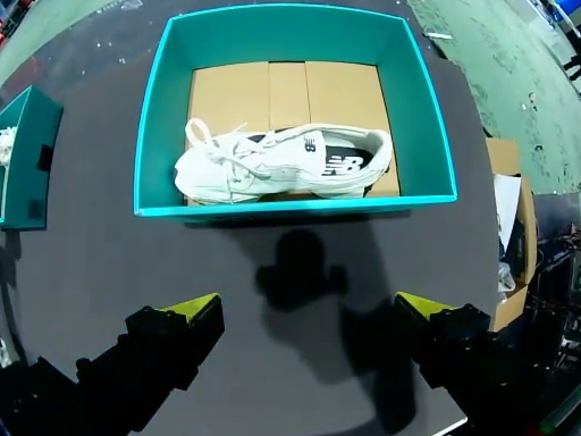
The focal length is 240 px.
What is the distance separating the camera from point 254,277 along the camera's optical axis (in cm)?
35.7

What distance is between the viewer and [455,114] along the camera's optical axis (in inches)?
15.65

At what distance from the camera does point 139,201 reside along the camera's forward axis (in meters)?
0.219

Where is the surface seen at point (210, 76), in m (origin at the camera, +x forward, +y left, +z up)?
(0.368, 0.151, 0.255)

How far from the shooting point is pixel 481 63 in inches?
50.16

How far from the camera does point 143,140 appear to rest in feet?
0.741

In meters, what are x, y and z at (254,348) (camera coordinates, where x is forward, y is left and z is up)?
(0.349, 0.061, -0.211)

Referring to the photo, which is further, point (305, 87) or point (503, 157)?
point (503, 157)

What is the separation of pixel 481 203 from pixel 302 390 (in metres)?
0.509

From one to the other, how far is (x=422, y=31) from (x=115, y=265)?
226.6 centimetres

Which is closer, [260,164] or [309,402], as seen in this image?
[260,164]

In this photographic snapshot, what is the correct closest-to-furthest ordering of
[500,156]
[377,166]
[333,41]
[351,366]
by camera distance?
[377,166], [333,41], [351,366], [500,156]

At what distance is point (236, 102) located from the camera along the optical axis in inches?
14.46

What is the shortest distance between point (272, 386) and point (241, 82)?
53.4 cm

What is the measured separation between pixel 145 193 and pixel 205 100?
0.220m

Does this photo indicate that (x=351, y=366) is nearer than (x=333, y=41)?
No

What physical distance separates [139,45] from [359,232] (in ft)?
5.977

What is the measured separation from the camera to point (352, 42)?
32.3 centimetres

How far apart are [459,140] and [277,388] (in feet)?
1.963

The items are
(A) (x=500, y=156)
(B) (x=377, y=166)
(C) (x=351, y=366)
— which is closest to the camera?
(B) (x=377, y=166)

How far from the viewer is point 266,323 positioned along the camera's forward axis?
0.353 meters

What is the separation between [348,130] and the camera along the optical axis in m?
0.279

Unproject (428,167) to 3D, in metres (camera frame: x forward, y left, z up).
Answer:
(0.283, -0.186, 0.068)
